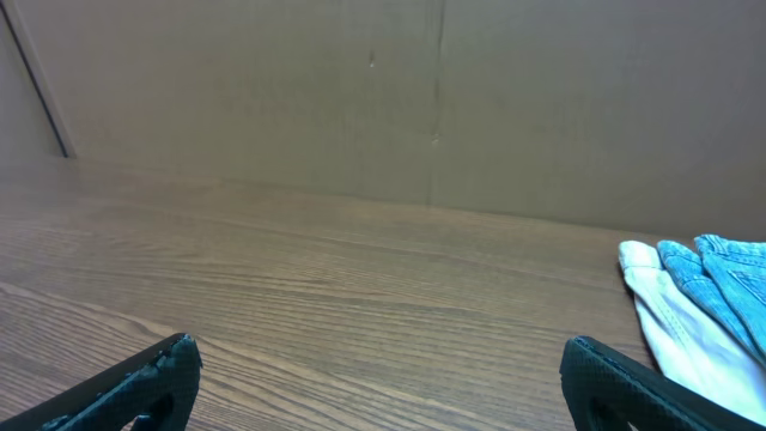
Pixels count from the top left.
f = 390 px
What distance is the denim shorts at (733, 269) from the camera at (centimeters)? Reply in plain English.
The depth is 35.8 cm.
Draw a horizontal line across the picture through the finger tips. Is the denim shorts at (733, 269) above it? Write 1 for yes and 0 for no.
1.
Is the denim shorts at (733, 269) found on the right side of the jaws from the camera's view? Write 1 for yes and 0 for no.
1
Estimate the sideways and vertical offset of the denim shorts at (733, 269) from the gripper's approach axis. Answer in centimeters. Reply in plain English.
Shift 32.7 cm to the right and 12.5 cm down.
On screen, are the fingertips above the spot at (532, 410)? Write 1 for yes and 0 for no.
1.
